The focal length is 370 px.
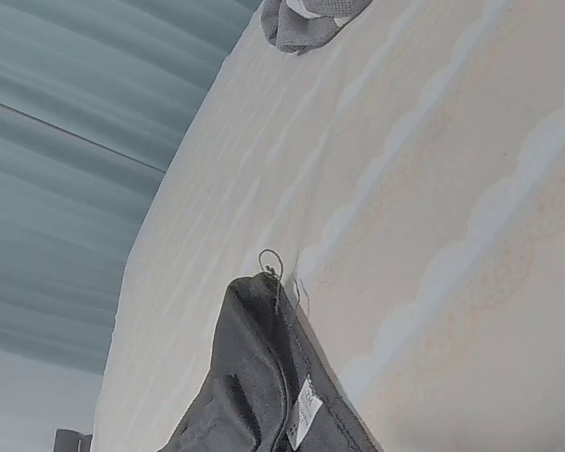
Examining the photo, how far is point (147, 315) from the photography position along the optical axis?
62.6 cm

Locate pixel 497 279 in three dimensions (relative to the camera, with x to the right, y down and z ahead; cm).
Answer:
(6.6, 1.5, 10.2)

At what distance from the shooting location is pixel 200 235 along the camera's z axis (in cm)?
46.2

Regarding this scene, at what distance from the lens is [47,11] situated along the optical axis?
1.233 m

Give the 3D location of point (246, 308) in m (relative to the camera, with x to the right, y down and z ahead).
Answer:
(-0.020, 0.043, 0.194)

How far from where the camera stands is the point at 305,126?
289 millimetres

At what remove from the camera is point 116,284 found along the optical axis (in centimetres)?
200.0

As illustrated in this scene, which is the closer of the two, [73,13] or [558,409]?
[558,409]

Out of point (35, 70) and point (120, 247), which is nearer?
point (35, 70)

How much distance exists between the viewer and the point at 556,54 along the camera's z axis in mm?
111

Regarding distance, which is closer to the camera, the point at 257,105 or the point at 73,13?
the point at 257,105

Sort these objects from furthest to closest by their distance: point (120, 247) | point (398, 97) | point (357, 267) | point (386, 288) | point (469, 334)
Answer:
point (120, 247) → point (398, 97) → point (357, 267) → point (386, 288) → point (469, 334)

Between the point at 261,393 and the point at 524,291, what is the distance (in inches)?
5.33

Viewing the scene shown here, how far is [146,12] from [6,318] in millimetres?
1902

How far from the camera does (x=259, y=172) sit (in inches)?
13.66

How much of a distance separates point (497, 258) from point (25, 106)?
1828 millimetres

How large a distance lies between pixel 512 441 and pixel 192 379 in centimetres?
27.8

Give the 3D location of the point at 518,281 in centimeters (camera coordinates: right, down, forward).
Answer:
(7.0, 1.5, 9.5)

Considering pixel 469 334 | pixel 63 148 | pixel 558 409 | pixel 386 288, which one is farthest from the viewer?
pixel 63 148

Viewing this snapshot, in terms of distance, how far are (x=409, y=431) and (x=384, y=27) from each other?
9.99 inches

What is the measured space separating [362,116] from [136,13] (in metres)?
1.463

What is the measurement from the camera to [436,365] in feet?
0.354

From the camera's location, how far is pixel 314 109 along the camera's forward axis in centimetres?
29.0
